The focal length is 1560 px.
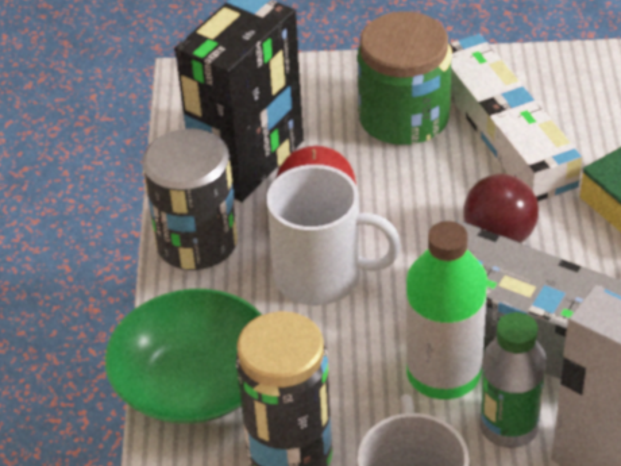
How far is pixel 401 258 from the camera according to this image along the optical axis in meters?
1.383

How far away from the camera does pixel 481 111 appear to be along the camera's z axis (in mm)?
1462

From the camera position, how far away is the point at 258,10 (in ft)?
4.521

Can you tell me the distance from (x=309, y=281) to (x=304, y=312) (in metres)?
0.033

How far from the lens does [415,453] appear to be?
120.2 cm

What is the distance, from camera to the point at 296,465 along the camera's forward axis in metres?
1.192

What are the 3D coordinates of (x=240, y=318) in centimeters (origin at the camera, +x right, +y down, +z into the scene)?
(-5.9, 7.2, 131.1)

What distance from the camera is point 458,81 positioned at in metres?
1.492

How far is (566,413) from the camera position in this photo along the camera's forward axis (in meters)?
1.175

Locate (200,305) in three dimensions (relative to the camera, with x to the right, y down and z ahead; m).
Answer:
(-0.093, 0.062, 1.321)

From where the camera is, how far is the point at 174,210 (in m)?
1.324

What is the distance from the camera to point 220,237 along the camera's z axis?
136.0 centimetres

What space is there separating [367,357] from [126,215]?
106.4 centimetres

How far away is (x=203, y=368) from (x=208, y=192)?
0.148 m

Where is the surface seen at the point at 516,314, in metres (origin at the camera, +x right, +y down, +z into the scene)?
(0.155, 0.061, 1.175)
